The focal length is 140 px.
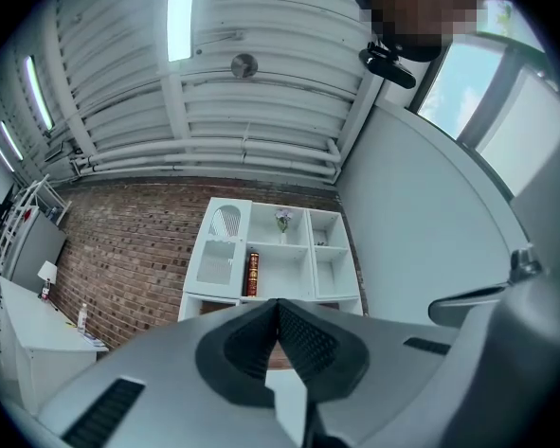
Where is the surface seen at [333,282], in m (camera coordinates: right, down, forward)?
(0.401, 0.440, 0.996)

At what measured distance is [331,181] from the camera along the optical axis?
5.163 feet

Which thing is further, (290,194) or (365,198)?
(290,194)

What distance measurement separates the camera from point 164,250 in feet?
3.23

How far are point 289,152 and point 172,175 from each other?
1.47 m

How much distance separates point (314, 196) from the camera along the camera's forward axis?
1636 mm

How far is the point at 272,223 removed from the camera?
1.15 metres

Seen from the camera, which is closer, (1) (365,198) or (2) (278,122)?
(1) (365,198)

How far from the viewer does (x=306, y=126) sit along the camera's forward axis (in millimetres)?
1444

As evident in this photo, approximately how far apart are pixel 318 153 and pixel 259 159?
59.5 cm

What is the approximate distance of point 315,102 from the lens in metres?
1.23

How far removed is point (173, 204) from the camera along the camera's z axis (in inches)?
49.95

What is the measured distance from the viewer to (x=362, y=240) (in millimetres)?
1248

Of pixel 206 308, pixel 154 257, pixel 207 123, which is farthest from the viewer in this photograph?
pixel 207 123

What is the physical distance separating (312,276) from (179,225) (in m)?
1.20

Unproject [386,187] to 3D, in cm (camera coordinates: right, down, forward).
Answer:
(87.1, -30.6, 101.4)

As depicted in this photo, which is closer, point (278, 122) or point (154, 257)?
point (154, 257)

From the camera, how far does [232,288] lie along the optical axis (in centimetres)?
65.3

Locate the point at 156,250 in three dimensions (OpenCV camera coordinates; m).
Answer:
(-1.045, 0.222, 0.969)

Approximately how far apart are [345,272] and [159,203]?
1853 millimetres

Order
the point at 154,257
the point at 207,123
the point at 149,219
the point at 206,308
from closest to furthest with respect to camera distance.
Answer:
1. the point at 206,308
2. the point at 154,257
3. the point at 149,219
4. the point at 207,123

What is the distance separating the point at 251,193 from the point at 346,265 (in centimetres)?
114.3

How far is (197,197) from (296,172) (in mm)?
1104
